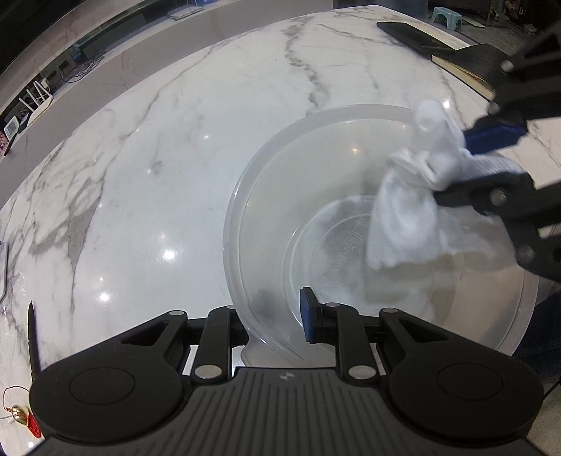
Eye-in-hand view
Prompt: What's the depth to the spot at (291, 31)? Roughly is fine. Use a full sentence.
Response: Looking through the camera, the spot at (291, 31) is about 13 inches away.

Prompt: Tell me the distance from the viewpoint to the spot at (241, 152). Roughly is fine. Use a full sentence.
Response: Looking through the camera, the spot at (241, 152) is about 8 inches away.

Prompt: Can you tell if the spot at (339, 51) is more than 5.9 inches away from the camera?
Response: yep

Prompt: Please tell me the depth of the spot at (163, 263) as seen from the camera. Roughly is fine. Use a full sentence.
Response: Along the camera's viewing axis, the spot at (163, 263) is 7 inches out.

